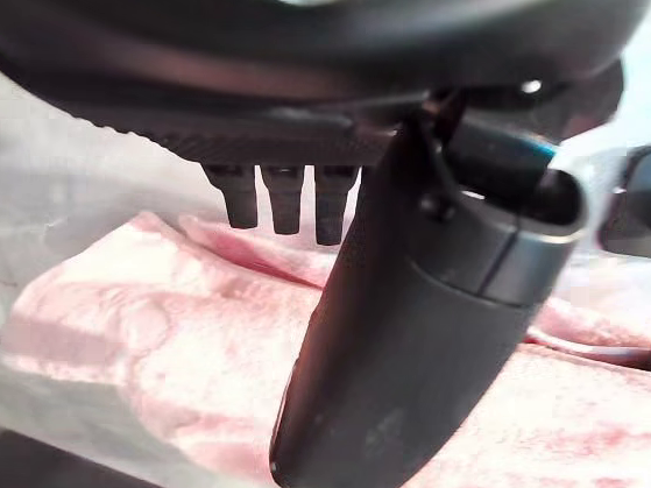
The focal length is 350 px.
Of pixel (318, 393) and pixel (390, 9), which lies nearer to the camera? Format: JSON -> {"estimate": "pixel (390, 9)"}
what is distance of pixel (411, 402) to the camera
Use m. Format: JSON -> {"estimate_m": 0.067}
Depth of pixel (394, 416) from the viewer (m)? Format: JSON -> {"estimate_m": 0.069}
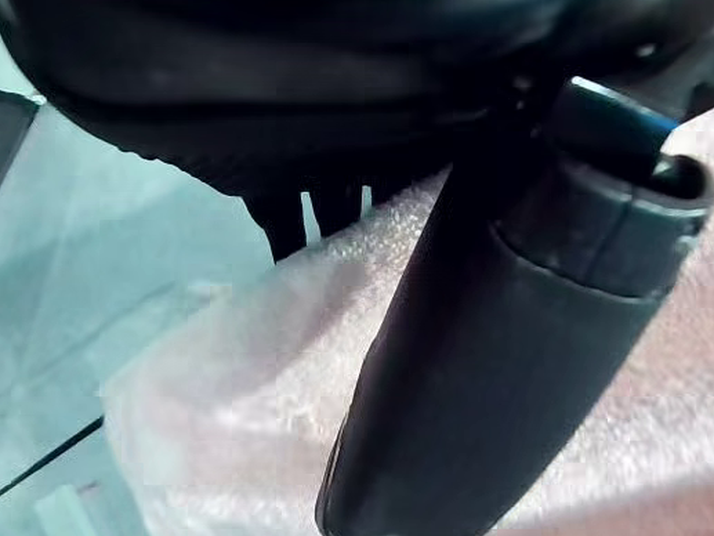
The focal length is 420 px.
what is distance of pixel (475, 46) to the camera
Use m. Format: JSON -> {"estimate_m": 0.047}
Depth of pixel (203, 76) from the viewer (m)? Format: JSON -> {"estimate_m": 0.053}
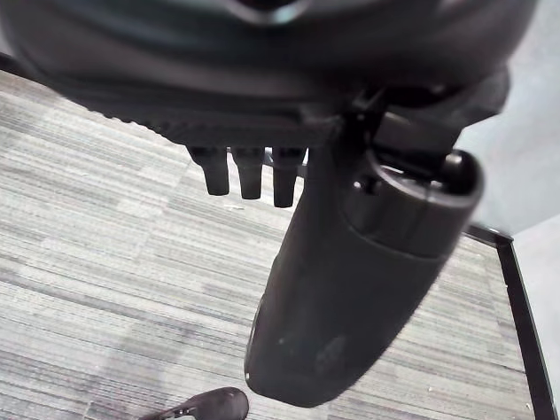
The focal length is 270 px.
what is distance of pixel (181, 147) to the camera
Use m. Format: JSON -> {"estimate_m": 0.811}
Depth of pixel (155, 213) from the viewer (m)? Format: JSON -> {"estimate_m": 0.674}
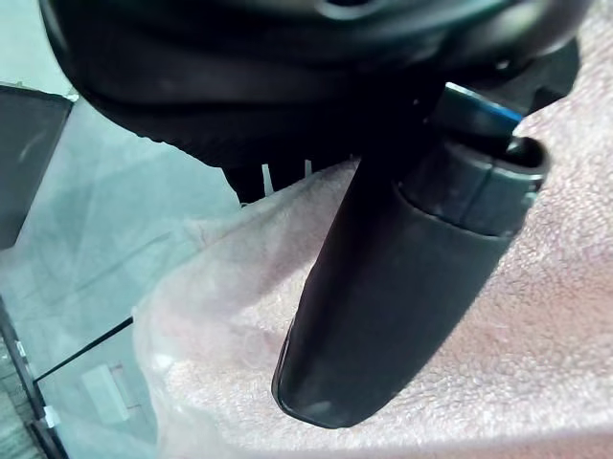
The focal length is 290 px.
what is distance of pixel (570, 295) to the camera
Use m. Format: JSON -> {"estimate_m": 0.082}
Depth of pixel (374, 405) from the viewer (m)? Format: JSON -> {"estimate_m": 0.081}
